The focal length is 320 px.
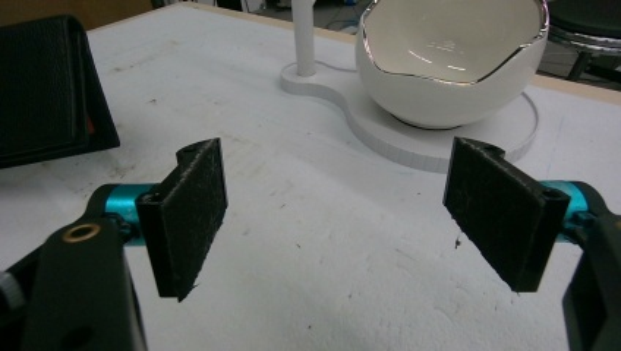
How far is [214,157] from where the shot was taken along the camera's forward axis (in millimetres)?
107

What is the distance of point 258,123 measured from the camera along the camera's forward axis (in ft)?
1.01

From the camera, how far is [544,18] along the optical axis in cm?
21.6

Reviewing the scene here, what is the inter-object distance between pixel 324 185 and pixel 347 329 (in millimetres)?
107

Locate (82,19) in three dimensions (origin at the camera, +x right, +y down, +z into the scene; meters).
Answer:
(-1.152, -0.789, 1.601)

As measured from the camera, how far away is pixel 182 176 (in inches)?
3.30

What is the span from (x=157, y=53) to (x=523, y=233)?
1.649ft

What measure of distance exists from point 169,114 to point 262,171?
14.4 centimetres

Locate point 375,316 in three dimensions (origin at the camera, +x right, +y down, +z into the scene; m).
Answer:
(0.035, 0.076, 0.170)

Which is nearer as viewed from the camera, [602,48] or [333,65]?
[333,65]

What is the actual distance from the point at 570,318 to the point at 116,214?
10.9cm

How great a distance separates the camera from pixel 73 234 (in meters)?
0.07

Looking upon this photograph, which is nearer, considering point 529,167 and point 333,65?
point 529,167

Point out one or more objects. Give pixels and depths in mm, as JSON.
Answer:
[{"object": "bowl", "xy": [453, 59], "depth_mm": 285}]

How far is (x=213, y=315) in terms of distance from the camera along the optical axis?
175 mm

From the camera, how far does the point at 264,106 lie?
331 mm

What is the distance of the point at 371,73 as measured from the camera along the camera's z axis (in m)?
0.24

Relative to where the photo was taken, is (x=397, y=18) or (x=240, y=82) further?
(x=240, y=82)
